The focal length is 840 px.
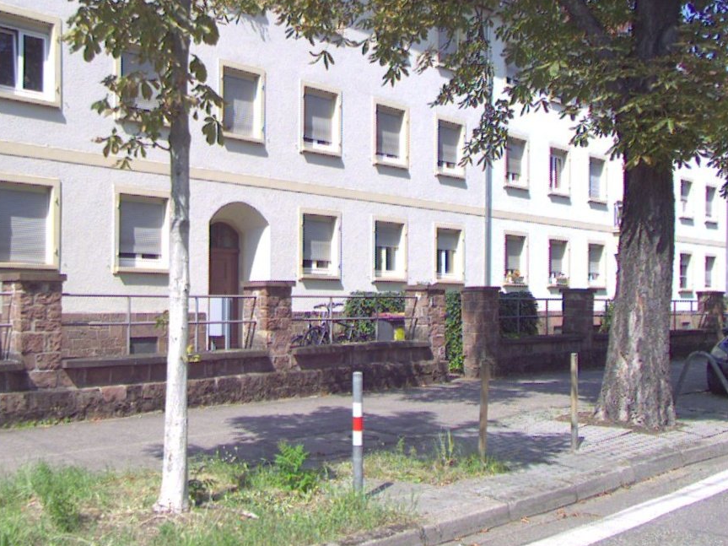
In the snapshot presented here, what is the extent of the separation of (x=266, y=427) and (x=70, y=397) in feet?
7.34

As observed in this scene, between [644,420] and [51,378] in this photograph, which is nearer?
[51,378]

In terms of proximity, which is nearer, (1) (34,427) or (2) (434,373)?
(1) (34,427)

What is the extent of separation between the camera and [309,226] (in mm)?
20799

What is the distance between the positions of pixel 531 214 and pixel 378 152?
7622 millimetres

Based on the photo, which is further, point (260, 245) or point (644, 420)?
point (260, 245)

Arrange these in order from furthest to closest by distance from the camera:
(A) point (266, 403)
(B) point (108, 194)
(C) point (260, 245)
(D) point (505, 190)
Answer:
(D) point (505, 190) → (C) point (260, 245) → (B) point (108, 194) → (A) point (266, 403)

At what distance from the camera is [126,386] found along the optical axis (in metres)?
9.50

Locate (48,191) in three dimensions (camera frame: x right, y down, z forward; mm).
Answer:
(-5992, -1511, 15273)

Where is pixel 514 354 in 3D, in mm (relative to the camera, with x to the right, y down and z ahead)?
(2658, 1424, 15803)

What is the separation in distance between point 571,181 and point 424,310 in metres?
17.6

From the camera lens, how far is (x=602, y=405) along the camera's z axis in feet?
32.6

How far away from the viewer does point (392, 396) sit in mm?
11805

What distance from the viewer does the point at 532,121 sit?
2850 centimetres

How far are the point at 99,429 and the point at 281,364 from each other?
11.7 feet

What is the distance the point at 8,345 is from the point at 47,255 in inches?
273

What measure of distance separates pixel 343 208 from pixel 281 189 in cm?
222

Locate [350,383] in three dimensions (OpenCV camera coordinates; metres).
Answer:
(-0.22, 1.56, 12.38)

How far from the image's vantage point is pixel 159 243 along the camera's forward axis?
17.3 metres

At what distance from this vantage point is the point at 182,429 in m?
8.51

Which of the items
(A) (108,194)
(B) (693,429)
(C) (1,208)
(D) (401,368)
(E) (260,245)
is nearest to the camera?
(B) (693,429)

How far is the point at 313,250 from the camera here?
20.9 metres

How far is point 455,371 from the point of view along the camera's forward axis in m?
15.9
